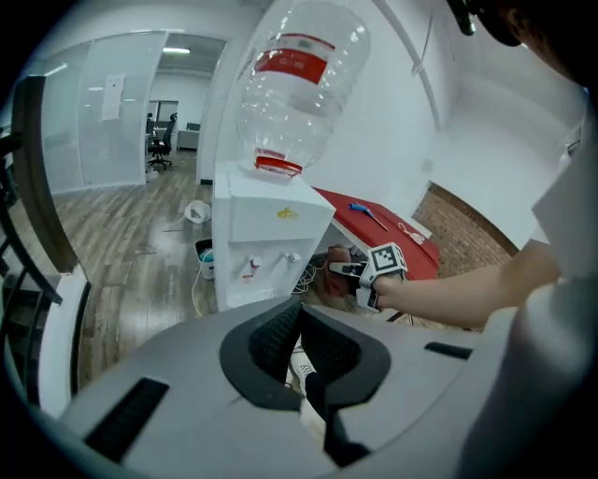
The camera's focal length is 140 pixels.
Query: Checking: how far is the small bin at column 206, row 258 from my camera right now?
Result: I'd estimate 32.0 in.
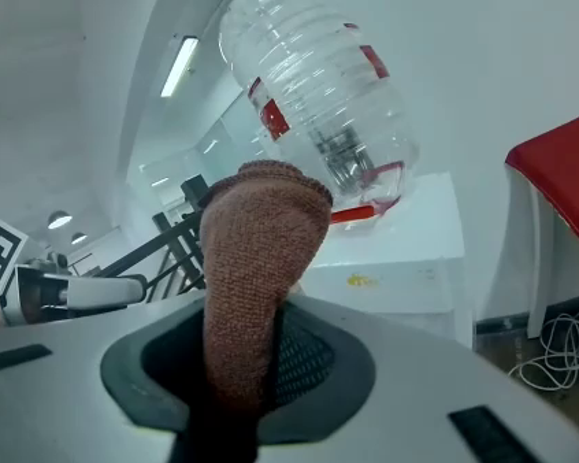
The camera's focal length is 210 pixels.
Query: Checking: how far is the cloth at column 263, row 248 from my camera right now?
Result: I'd estimate 2.9 in.
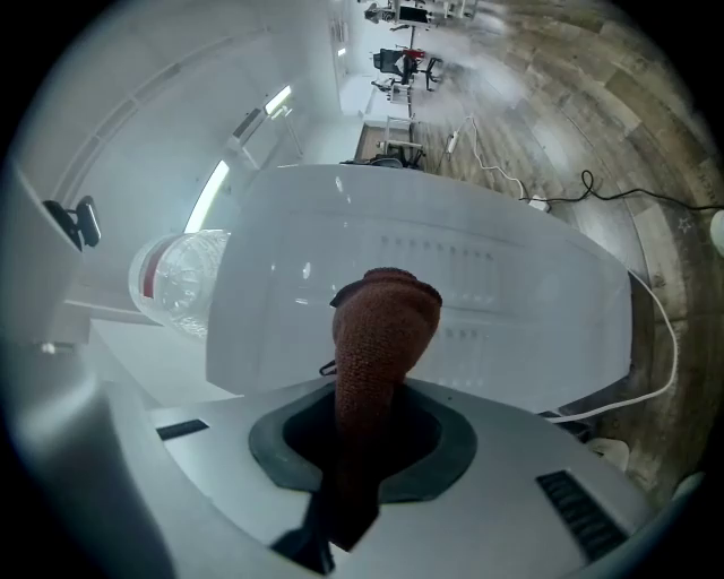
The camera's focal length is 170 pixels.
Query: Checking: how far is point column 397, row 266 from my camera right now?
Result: I'd estimate 6.1 in.
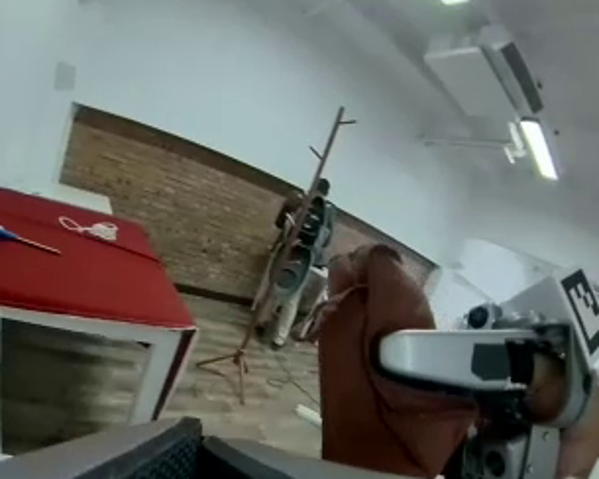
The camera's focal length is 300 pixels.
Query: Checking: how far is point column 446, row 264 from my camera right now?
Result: I'd estimate 187.2 in.
